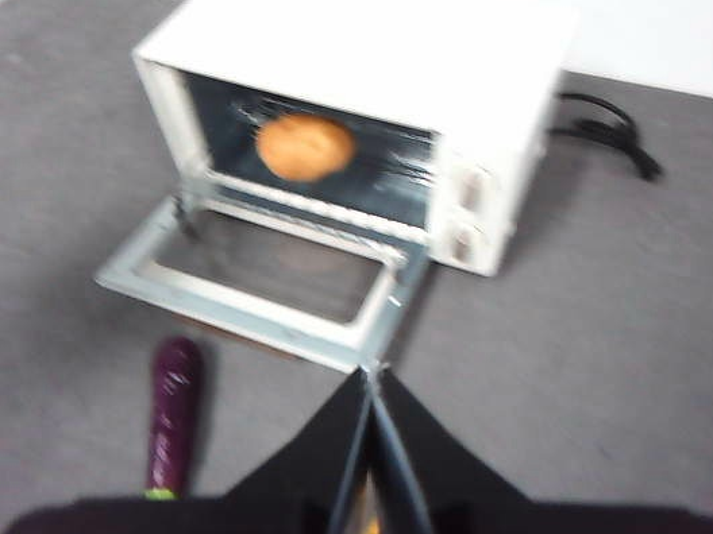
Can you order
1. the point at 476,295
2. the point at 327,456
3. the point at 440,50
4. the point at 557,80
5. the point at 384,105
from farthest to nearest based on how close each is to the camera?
1. the point at 476,295
2. the point at 557,80
3. the point at 440,50
4. the point at 384,105
5. the point at 327,456

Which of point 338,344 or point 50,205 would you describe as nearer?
point 338,344

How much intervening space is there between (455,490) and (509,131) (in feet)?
1.385

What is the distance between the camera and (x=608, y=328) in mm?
594

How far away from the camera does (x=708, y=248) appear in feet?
2.113

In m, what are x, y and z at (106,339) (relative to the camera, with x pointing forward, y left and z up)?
(0.613, 0.247, -0.071)

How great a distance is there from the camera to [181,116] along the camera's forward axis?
604 mm

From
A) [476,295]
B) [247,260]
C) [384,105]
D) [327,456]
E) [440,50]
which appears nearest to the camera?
[327,456]

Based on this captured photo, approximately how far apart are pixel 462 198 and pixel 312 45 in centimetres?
19.1

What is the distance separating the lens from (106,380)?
58.5cm

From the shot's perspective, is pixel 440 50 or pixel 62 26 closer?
pixel 440 50

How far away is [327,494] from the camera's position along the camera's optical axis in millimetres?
80

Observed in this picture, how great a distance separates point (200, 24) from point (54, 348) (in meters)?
0.341

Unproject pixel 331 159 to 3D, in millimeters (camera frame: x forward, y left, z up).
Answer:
(587, 24, 104)

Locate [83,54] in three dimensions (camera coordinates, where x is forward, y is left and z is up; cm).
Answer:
(88.9, 39.1, 30.5)

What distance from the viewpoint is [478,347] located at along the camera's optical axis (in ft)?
1.931

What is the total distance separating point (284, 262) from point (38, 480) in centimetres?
29.8

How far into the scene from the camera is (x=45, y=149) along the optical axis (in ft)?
2.542

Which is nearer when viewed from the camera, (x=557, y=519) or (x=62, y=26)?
(x=557, y=519)

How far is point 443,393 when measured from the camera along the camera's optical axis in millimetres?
563

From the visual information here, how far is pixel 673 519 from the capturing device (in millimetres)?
56

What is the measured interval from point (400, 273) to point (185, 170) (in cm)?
26.8

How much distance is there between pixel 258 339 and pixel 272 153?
178mm
